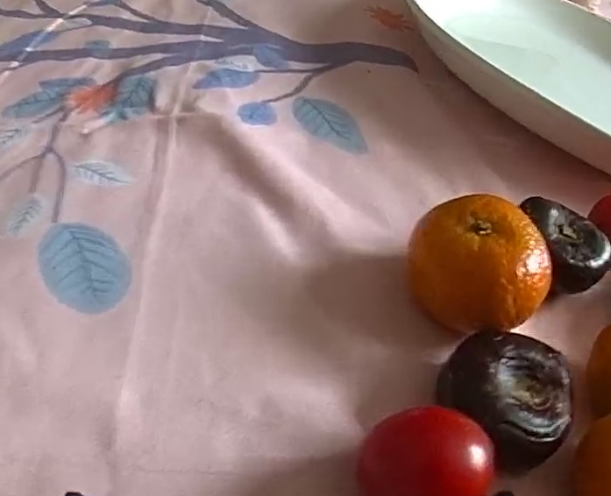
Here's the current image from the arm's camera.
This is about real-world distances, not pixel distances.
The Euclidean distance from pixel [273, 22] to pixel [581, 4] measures 41.9 centimetres.
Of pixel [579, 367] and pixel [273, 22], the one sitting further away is pixel [273, 22].
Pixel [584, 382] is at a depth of 15.5 centimetres.
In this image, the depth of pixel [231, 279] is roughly 16.5 centimetres.
